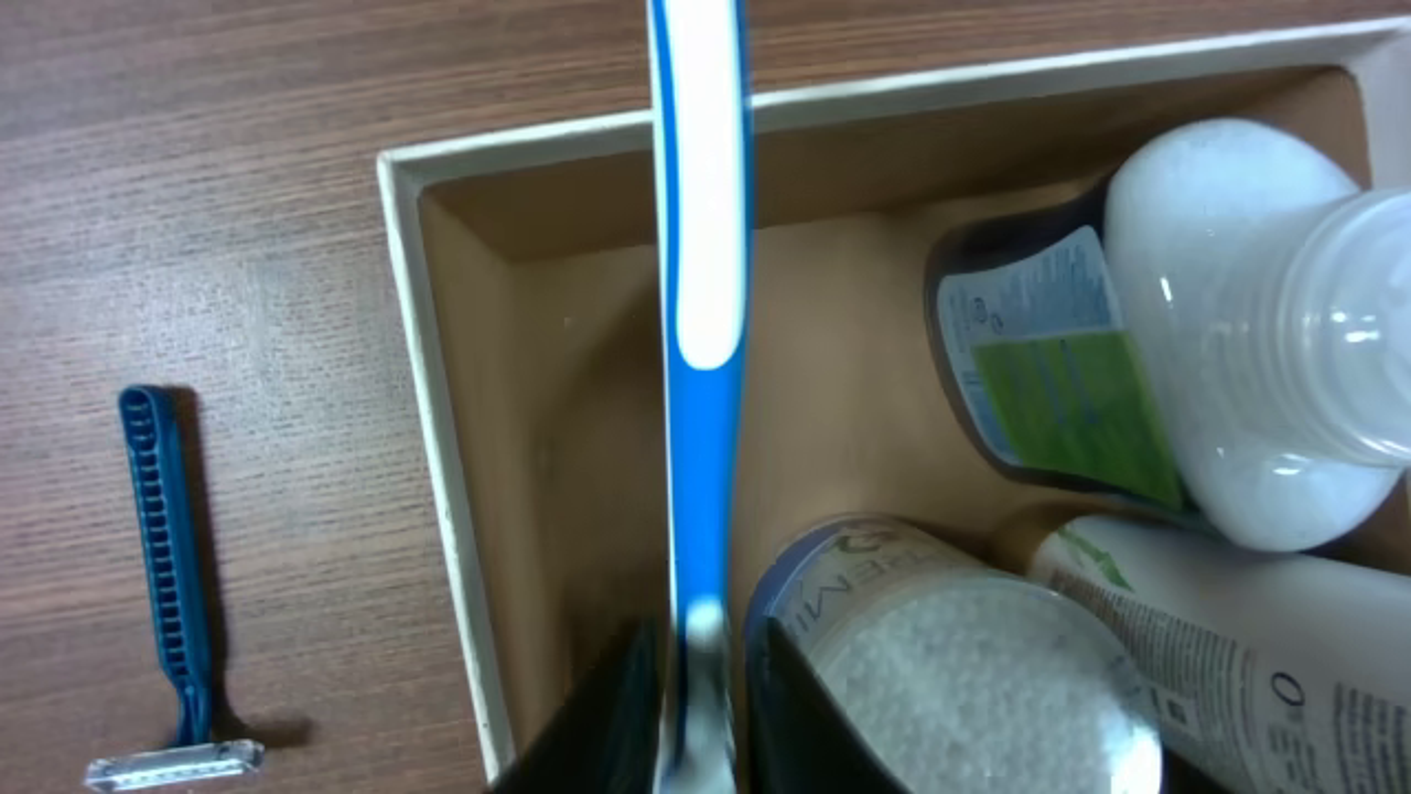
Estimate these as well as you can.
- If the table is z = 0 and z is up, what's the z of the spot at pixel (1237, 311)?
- 11.7 centimetres
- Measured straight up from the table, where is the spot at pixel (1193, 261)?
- 10.8 centimetres
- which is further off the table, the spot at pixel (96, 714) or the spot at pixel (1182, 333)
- The spot at pixel (1182, 333)
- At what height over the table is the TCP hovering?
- 12.9 centimetres
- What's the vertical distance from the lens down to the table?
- 22.4 centimetres
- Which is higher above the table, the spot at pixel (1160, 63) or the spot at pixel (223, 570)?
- The spot at pixel (1160, 63)
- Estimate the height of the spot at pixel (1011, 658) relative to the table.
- 8.2 centimetres
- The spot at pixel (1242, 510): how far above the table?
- 10.2 centimetres
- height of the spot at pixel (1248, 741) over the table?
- 10.3 centimetres
